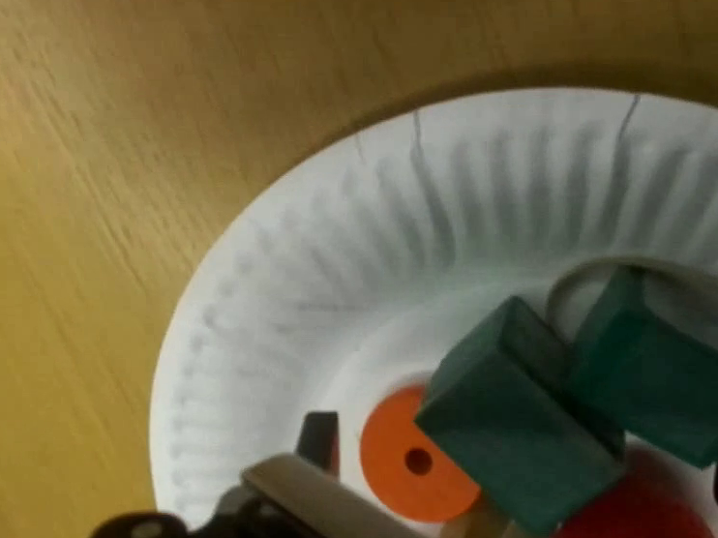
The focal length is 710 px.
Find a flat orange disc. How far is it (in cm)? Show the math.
Position in the image: (390, 456)
Opposite edges: (379, 403), (442, 523)
Size in pixels = sqrt((442 - 379)^2 + (523 - 403)^2) = 136 px
Physical size: about 3.8 cm
Distance = focal length * physical size / size in pixels = 710 * 3.8 / 136 = 19.8 cm
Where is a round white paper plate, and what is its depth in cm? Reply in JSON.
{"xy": [258, 314], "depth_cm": 19.3}
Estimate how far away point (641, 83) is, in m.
0.16
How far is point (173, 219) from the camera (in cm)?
20.2
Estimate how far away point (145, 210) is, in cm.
20.4
